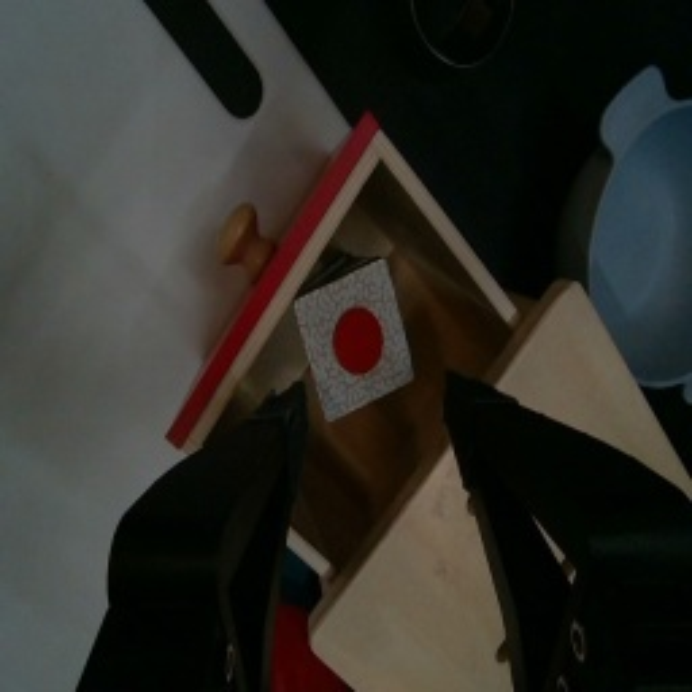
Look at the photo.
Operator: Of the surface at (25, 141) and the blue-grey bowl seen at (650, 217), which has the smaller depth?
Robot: the surface at (25, 141)
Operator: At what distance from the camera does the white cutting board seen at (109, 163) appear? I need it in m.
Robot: about 0.217 m
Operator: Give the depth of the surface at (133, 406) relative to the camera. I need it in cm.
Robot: about 24.5 cm
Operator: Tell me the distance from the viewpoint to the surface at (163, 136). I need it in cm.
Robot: about 22.1 cm
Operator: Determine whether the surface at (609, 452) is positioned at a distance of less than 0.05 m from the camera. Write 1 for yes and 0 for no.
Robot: 0
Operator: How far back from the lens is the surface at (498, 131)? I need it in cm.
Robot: about 26.9 cm
